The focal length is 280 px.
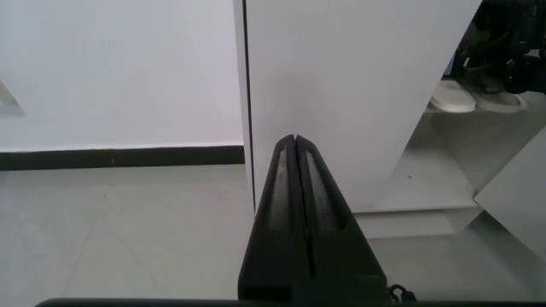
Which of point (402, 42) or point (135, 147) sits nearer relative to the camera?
point (402, 42)

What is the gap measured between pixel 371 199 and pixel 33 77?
2.299ft

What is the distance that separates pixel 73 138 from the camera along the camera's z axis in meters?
0.66

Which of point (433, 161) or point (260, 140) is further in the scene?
point (433, 161)

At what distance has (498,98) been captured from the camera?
39.7 centimetres

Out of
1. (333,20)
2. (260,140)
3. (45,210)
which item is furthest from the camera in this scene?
(45,210)

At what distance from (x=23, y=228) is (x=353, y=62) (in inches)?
30.57

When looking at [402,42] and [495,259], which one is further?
[495,259]

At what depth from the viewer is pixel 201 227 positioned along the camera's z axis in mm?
628

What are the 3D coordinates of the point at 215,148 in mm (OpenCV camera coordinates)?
(-142, -20, 696)

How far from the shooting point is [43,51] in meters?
0.52

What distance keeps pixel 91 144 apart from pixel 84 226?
19.6 cm

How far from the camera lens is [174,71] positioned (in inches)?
22.02

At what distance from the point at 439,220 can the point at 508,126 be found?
0.26m

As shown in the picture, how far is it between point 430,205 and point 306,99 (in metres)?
0.37

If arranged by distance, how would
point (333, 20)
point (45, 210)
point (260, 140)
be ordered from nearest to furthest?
1. point (333, 20)
2. point (260, 140)
3. point (45, 210)

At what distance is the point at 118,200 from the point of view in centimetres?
66.5

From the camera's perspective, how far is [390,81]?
1.032 ft

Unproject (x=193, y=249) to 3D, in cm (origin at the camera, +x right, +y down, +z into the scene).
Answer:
(-17.0, 20.1, 59.7)

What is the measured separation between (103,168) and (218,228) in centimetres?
35.7

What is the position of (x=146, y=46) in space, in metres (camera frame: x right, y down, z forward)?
(-0.238, -0.209, 0.522)

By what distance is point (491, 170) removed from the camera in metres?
0.51

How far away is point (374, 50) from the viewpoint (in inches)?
11.28
